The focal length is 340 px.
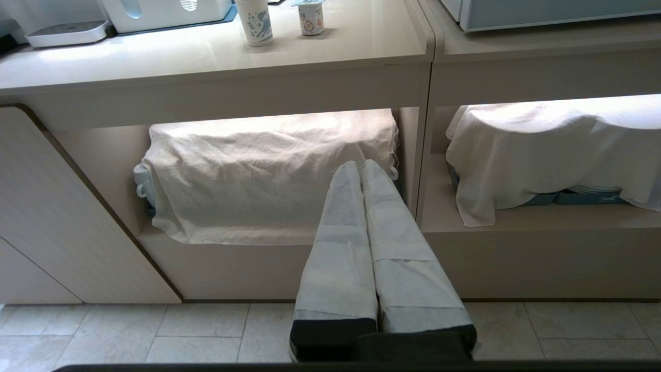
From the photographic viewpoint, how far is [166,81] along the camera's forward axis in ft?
2.077

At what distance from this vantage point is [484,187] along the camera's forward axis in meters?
0.892

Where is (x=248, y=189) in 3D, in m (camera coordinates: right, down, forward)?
(-0.236, -0.004, 0.959)

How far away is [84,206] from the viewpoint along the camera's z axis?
89.2 cm

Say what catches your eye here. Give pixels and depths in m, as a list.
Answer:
- cup (254, 22): 0.649 m

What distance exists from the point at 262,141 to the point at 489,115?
0.610 meters

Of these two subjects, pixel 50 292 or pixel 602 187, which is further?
pixel 50 292

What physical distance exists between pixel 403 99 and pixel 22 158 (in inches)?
34.46

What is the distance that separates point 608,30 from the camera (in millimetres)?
576

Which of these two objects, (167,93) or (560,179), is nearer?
(167,93)

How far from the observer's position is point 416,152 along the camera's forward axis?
734 mm

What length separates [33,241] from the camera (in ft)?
3.349

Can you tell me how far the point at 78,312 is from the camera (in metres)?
1.312

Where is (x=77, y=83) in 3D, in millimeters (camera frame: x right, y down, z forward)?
(-493, -208, 646)

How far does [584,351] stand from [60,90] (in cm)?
155.1

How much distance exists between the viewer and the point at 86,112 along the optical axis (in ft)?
2.275

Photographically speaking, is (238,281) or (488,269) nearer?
(488,269)

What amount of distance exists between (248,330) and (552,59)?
3.817 feet
